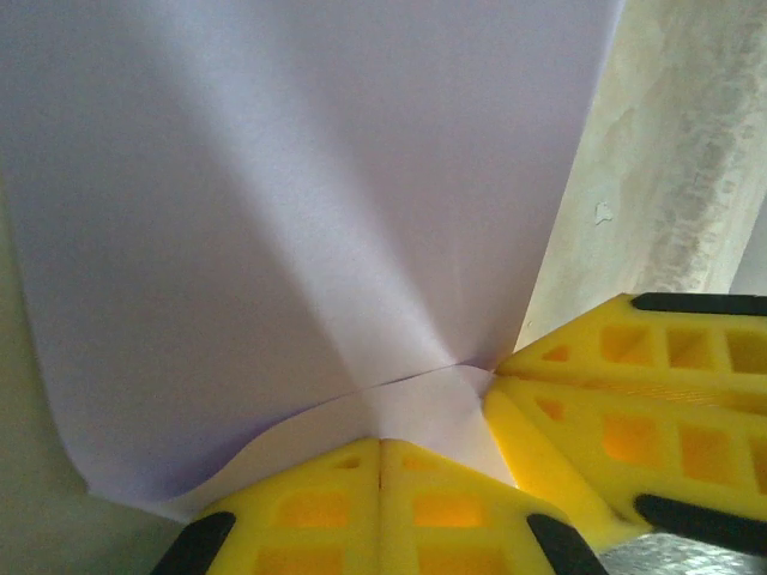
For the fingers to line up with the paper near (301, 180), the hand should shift 10 mm left.
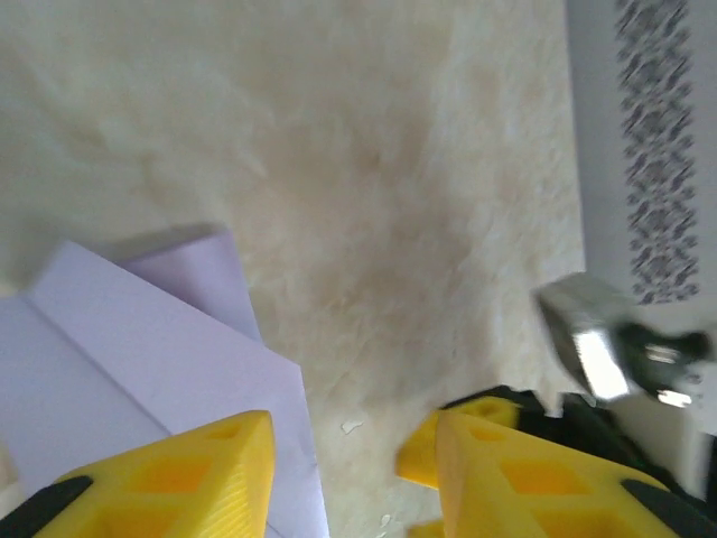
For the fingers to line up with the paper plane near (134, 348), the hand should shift 82 mm left.
